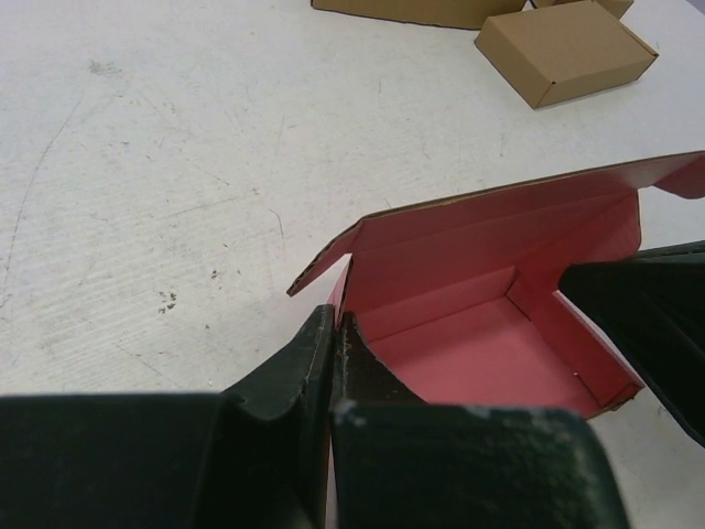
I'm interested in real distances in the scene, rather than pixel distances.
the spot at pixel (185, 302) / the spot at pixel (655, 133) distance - 15 inches.
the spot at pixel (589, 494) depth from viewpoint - 1 inch.
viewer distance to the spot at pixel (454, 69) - 14 inches.
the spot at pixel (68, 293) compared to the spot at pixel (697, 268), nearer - The spot at pixel (697, 268).
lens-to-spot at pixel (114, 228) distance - 9 inches.
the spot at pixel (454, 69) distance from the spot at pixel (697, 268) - 10 inches.
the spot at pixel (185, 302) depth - 8 inches.
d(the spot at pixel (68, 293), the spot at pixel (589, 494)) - 9 inches.
